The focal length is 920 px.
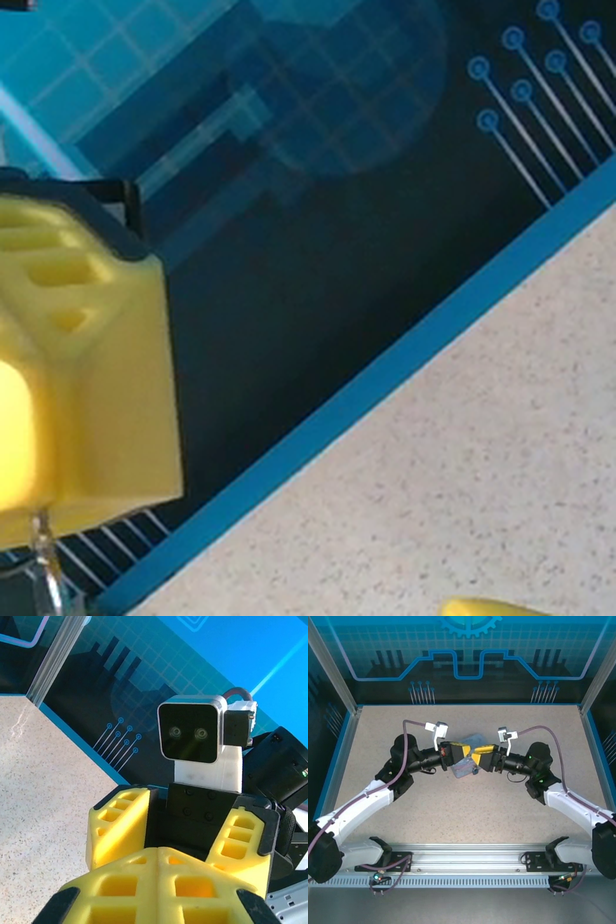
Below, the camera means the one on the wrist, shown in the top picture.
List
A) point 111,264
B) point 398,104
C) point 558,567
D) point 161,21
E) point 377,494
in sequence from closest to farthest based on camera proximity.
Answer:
1. point 111,264
2. point 558,567
3. point 377,494
4. point 161,21
5. point 398,104

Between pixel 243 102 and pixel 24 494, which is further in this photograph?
pixel 243 102

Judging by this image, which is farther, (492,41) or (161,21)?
(492,41)

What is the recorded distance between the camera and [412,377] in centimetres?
72.8

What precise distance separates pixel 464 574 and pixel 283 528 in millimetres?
177

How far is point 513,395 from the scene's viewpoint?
631mm

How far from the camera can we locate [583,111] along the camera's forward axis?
81.3 cm

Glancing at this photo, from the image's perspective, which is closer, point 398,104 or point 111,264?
point 111,264

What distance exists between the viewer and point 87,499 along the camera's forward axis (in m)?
0.095

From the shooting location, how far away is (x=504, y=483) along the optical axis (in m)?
0.571

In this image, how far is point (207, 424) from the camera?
0.777m

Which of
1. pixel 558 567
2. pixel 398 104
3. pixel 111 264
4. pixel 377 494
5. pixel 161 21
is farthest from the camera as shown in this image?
pixel 398 104

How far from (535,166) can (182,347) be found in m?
0.335

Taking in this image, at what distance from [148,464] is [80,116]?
0.624 metres

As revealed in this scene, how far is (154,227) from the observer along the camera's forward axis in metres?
0.726

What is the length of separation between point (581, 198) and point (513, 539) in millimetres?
365

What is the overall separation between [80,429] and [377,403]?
0.665 meters

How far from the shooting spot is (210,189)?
73.3 centimetres

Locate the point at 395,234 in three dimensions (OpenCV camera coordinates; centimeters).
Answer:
(7.1, -6.2, 78.8)

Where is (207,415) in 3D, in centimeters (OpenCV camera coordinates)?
(-8.5, 9.0, 77.5)

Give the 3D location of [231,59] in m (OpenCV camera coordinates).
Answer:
(-0.060, -0.193, 0.716)

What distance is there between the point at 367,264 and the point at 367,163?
0.084 meters

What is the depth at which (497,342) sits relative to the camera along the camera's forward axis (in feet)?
2.276
